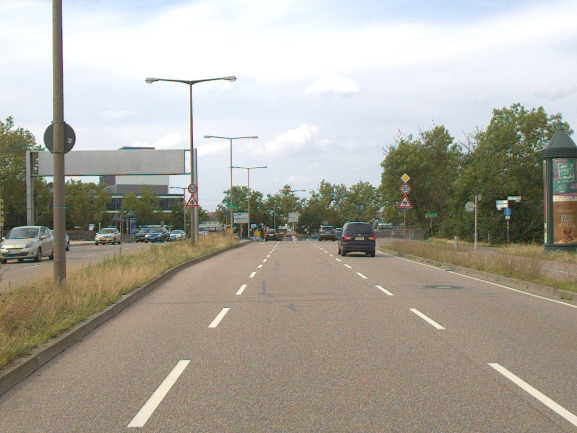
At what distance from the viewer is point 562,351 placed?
9.94m

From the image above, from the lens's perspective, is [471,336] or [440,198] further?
[440,198]

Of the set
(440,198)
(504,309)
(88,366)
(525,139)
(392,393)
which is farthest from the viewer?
(440,198)

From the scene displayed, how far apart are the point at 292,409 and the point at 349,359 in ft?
8.56

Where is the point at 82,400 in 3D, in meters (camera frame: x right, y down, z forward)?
(-1.78, 1.52, 7.01)

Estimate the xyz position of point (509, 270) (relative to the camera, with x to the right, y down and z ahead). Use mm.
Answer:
(6438, 1513, 23335)

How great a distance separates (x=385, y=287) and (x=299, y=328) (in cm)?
835

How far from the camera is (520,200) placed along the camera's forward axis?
62.5 meters

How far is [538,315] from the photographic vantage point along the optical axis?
45.9 ft

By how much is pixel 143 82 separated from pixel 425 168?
32.5 metres

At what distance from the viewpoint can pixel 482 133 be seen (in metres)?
66.6

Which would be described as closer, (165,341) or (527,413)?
(527,413)

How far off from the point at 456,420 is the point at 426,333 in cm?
505

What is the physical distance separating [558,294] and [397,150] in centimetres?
5599

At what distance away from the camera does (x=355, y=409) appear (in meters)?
6.77

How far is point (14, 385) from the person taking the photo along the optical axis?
7525 millimetres

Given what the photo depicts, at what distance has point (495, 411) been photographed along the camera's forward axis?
21.9 feet

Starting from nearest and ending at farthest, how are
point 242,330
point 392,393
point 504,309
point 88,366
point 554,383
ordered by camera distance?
point 392,393 → point 554,383 → point 88,366 → point 242,330 → point 504,309

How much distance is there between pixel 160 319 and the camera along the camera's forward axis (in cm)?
1310

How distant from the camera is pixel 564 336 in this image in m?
11.3

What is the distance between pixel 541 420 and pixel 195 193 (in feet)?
147

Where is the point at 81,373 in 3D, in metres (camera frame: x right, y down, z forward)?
(-2.12, 1.53, 8.27)

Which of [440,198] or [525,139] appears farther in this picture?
[440,198]
